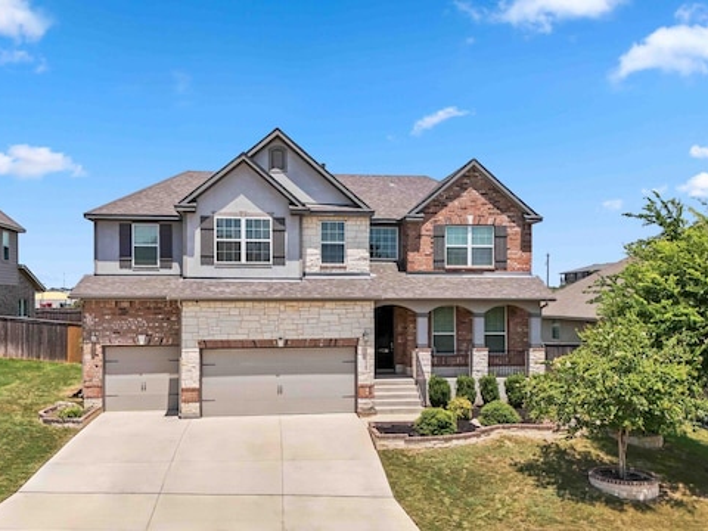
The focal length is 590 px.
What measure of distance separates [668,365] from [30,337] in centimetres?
2458

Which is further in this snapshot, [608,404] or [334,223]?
[334,223]

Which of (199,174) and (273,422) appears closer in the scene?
(273,422)

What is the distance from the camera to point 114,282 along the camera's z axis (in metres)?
20.8

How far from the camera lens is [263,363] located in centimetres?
1979

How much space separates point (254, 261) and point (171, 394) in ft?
17.9

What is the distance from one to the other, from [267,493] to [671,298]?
1129cm

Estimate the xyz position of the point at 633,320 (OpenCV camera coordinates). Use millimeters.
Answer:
(7132, 1410, 15002)

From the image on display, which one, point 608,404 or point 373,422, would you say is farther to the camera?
point 373,422

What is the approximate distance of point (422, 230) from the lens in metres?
22.3

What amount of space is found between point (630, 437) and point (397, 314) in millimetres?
8840

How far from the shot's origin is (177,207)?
19.9m

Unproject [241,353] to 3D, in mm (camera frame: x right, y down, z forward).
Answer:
(-3759, 2922, 19685)

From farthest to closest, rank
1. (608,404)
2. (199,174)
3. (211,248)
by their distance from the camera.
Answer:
1. (199,174)
2. (211,248)
3. (608,404)

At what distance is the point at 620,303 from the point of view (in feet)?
52.8

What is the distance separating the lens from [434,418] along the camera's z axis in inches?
667

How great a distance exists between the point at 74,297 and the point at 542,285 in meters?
16.3

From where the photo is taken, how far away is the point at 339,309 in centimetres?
2010

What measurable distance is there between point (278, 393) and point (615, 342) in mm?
10757

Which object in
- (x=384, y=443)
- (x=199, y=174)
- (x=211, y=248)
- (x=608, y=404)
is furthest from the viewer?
(x=199, y=174)

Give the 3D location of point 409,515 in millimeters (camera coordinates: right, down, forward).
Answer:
(1207, 5455, 12867)

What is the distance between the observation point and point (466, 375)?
2114 centimetres

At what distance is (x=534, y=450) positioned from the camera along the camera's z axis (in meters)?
16.6
